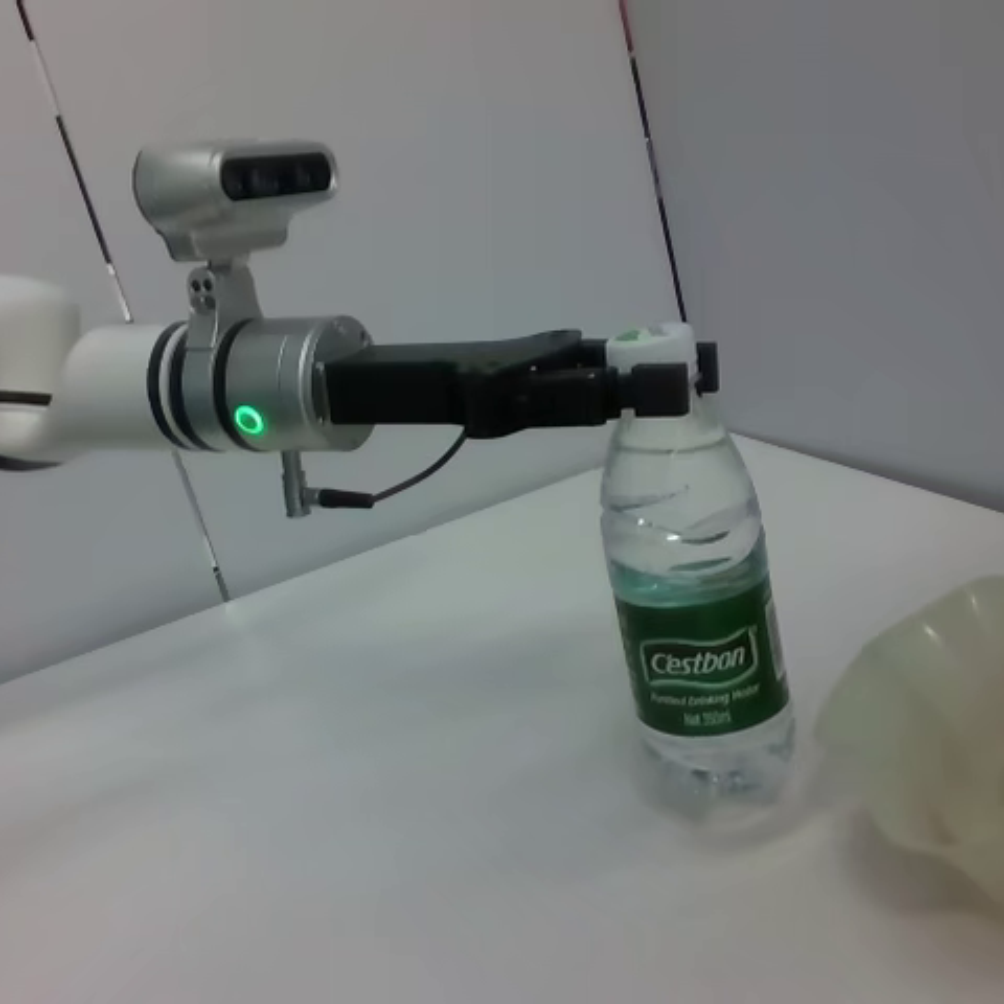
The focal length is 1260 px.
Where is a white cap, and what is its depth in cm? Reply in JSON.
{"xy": [662, 344], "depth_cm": 43.2}
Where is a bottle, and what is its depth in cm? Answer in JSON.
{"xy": [685, 542], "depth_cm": 44.6}
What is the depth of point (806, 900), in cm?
45.6
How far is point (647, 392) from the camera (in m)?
0.435
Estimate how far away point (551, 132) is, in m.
0.914
